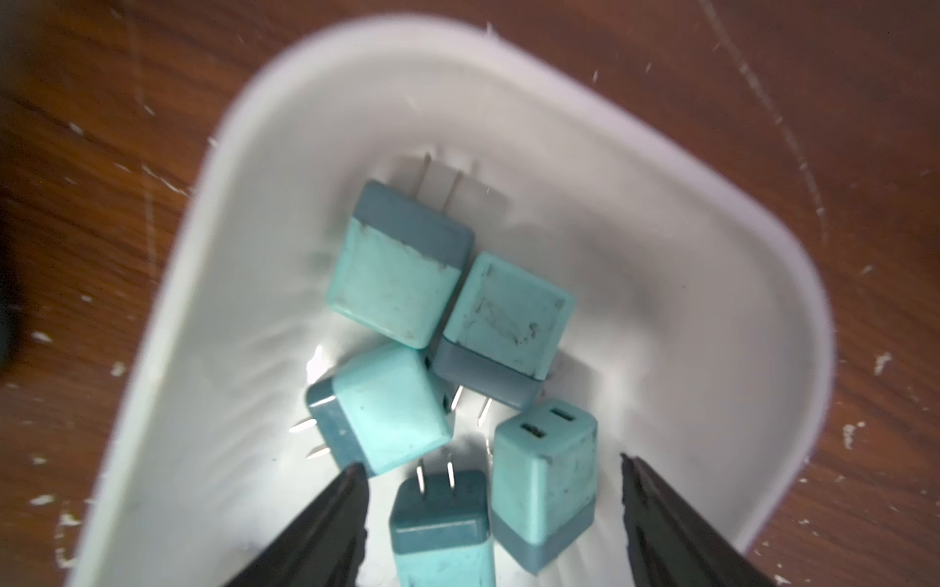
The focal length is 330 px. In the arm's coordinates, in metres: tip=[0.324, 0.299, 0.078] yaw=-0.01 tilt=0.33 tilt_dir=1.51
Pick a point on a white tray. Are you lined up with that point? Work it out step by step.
White tray: pixel (508, 66)
Going straight down, the gripper lands at: (490, 437)
Gap right in the picture ≈ 0.001 m
Gap up in the picture ≈ 0.099 m
Picture right, in the arm's axes = (cos(yaw), sin(yaw)) = (cos(-0.01), sin(-0.01)) = (1.000, -0.010)
Picture up, in the arm's axes = (-sin(yaw), cos(yaw)) = (0.010, 1.000)
Move = gap right × picture right + gap up × picture up = 0.001 × (1.000, -0.010) + 0.099 × (0.010, 1.000) = (0.002, 0.099) m
New position = tip + move = (0.324, 0.299) + (0.002, 0.099) = (0.326, 0.398) m
Distance to move = √(0.002² + 0.099²) = 0.099 m
Lined up (within 0.02 m)? 0.099 ≥ 0.02, so no
